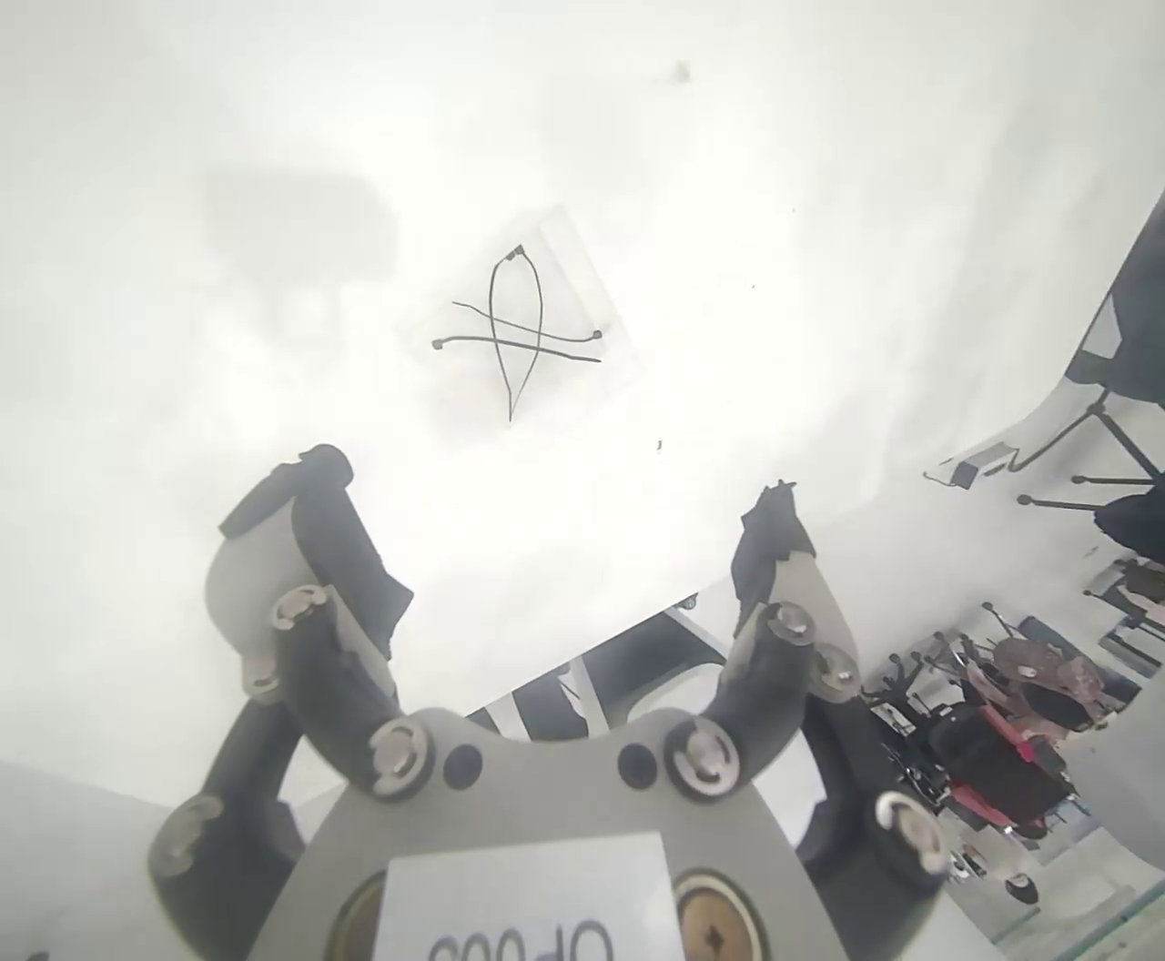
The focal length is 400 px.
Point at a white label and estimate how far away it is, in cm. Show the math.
Location: (596, 899)
Edges: (383, 897), (673, 897)
Size in the image = 673 − 383 = 290 px
Actual size ≈ 3.4 cm
Depth = focal length × actual size / size in the image = 400 × 3.4 / 290 = 4.7 cm
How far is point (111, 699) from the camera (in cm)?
26.2
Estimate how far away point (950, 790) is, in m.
2.595
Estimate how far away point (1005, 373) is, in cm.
42.7
